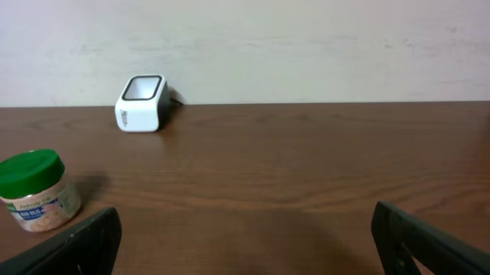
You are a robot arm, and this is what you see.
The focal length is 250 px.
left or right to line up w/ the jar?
Left
